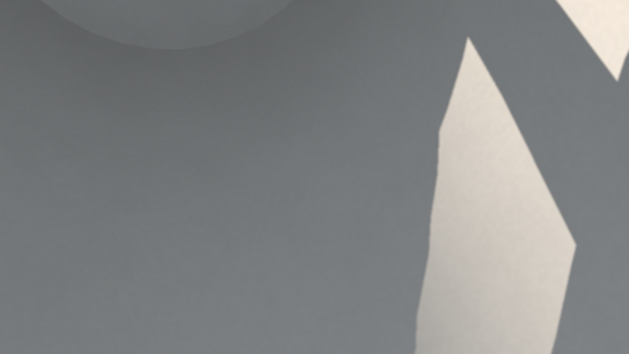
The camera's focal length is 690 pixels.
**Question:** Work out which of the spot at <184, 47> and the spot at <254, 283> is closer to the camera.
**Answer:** spot at <254, 283>

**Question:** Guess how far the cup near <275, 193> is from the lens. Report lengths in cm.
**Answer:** 9.0

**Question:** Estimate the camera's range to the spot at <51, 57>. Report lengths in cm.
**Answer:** 9.4

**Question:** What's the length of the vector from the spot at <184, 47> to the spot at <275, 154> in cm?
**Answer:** 2.8

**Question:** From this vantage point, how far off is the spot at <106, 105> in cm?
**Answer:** 9.5

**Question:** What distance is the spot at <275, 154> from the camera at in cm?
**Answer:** 9.4

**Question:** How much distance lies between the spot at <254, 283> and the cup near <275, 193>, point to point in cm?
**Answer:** 1.4

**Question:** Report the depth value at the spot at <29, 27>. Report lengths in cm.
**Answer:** 9.4

